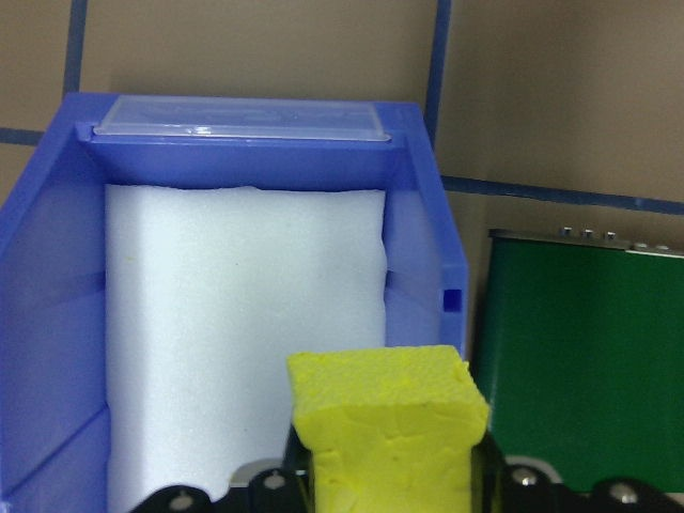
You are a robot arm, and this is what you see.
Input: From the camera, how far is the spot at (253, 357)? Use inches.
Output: about 12.2 in
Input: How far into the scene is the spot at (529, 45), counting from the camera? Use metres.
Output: about 0.352 m
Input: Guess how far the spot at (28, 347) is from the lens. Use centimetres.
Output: about 22.1 cm
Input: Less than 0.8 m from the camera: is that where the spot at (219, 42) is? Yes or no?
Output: yes
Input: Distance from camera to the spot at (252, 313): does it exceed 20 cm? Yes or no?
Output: yes
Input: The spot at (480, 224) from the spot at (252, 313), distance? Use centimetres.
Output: about 17.2 cm
